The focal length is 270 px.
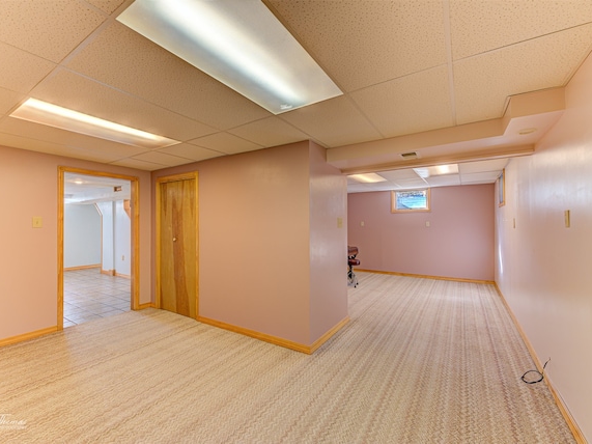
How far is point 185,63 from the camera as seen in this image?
1437 millimetres

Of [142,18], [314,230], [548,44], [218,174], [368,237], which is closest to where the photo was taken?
[142,18]

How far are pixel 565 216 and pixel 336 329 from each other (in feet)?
7.88

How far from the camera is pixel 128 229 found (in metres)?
6.69

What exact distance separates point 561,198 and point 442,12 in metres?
1.64

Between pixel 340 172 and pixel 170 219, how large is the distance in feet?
8.80

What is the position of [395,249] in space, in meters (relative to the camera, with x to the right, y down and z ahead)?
(2.57, 0.72, 7.05)

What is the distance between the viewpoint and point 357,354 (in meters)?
2.76

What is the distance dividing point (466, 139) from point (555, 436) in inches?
86.0

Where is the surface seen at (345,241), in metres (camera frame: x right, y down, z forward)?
(0.67, 0.27, 3.69)

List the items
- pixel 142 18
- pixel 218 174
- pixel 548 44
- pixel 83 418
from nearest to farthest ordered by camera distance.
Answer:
pixel 142 18 → pixel 548 44 → pixel 83 418 → pixel 218 174

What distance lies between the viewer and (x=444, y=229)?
6.47 meters

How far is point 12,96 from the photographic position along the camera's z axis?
173cm

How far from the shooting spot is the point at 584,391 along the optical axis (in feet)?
5.33

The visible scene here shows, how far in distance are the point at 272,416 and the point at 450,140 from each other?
2.71 meters

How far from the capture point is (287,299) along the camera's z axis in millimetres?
2926

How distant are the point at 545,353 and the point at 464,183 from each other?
4359mm

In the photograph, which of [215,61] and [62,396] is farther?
[62,396]

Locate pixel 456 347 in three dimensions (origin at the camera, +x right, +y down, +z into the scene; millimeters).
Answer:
(1720, 1346, 2930)

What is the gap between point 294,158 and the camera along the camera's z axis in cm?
290

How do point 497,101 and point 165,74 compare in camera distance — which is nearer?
point 165,74

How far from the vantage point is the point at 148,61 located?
1.41 m

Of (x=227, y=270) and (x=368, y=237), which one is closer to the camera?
(x=227, y=270)
